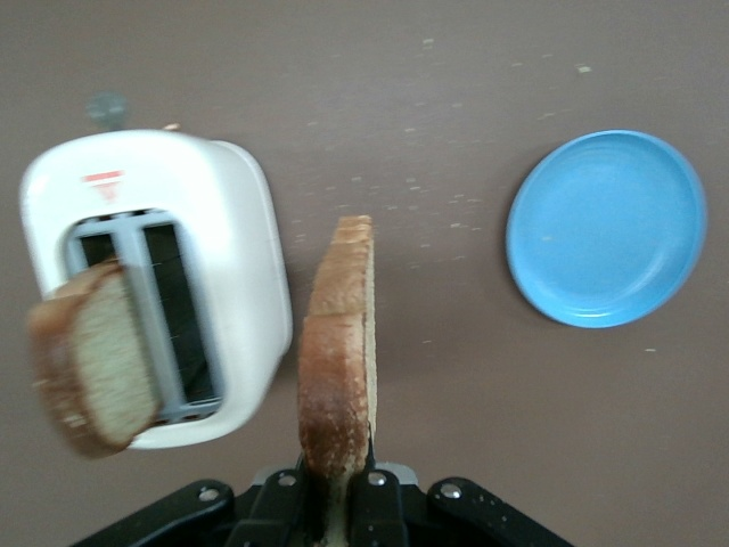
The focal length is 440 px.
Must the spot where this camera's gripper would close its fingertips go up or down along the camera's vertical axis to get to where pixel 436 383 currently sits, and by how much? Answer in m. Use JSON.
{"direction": "down", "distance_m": 0.054}

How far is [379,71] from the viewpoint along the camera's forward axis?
1.367 feet

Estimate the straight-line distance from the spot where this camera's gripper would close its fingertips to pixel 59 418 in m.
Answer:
0.160

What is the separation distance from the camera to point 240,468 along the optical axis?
501 mm

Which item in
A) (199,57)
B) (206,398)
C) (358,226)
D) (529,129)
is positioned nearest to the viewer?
(358,226)

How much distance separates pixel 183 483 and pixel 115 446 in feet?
0.961

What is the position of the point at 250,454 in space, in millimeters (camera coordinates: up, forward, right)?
(-199, 497, -134)

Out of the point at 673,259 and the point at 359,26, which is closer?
the point at 359,26

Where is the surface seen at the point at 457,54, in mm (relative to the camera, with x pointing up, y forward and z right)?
(213, 417, 85)

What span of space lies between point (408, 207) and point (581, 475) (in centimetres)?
38.4

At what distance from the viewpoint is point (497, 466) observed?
1.695 feet

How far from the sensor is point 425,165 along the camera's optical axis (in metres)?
0.438

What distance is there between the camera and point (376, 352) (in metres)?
0.478

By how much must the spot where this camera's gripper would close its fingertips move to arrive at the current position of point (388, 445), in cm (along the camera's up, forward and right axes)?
(-12.8, 33.9, 3.4)

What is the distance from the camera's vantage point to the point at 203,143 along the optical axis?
30.9 centimetres

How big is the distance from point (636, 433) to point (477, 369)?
213 mm

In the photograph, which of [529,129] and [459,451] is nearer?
[529,129]

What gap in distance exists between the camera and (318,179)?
0.435 m

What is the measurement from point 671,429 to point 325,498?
55.9cm

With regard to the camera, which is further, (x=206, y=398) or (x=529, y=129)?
(x=529, y=129)

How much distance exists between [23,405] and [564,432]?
601mm

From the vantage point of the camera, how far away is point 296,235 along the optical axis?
17.56 inches

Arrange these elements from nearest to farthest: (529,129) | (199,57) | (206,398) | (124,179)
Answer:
(124,179) → (206,398) → (199,57) → (529,129)

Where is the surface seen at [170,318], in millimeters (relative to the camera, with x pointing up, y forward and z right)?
(-28, 305, -137)

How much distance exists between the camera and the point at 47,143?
414 millimetres

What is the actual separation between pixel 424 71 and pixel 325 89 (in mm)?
96

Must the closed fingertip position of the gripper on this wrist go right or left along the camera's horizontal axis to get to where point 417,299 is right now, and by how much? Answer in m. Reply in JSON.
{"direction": "right", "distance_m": 0.062}
